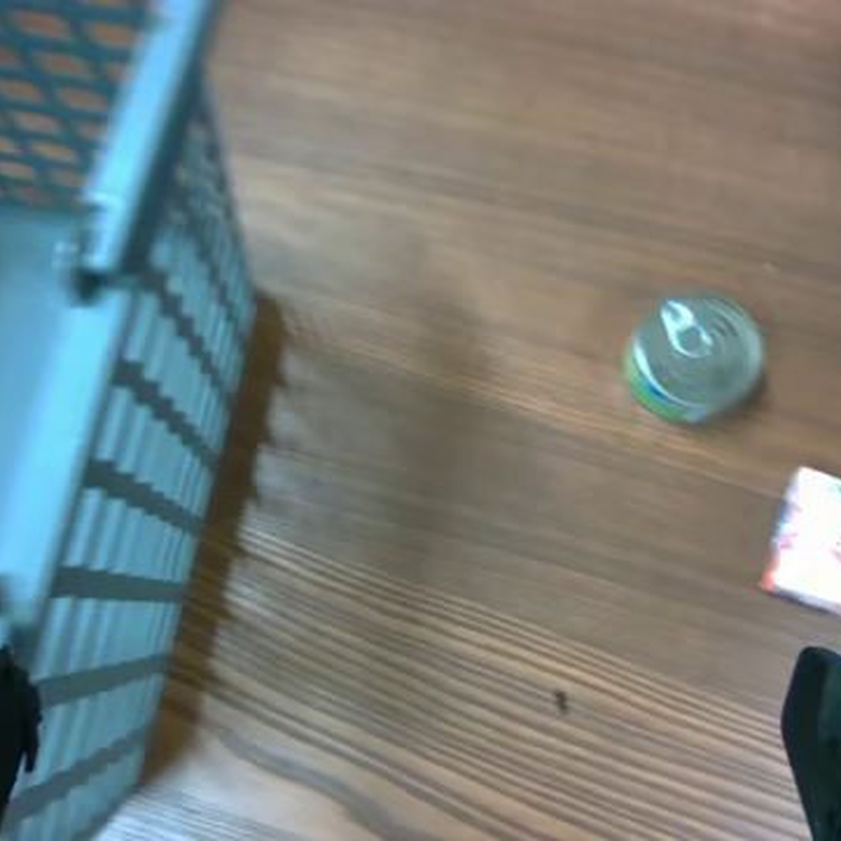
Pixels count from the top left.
Operator: With the gripper opened to 0.1 m, will the can fit between the fingers?
Robot: Yes
Operator: I'd like the distance from the camera to the can. No need to be exact.
Robot: 0.45 m
